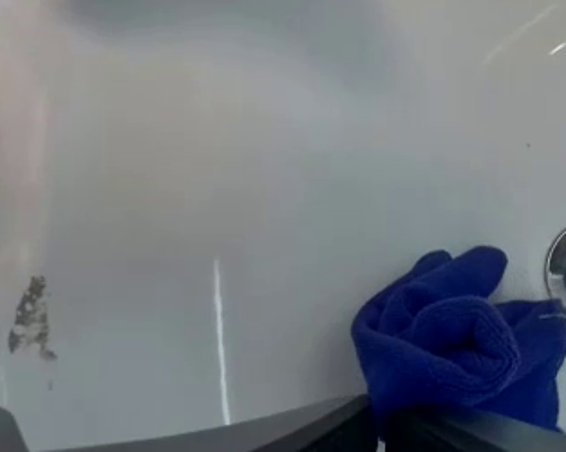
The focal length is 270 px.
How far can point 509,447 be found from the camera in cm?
3.6

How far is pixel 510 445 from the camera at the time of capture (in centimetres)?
3.7

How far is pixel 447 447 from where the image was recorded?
5.0 cm

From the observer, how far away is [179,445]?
0.201ft

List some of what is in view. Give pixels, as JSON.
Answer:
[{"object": "cloth", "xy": [451, 339]}]

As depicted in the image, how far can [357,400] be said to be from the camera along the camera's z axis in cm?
8.5

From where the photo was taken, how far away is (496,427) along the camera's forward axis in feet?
0.152

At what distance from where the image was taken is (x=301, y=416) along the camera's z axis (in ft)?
0.254
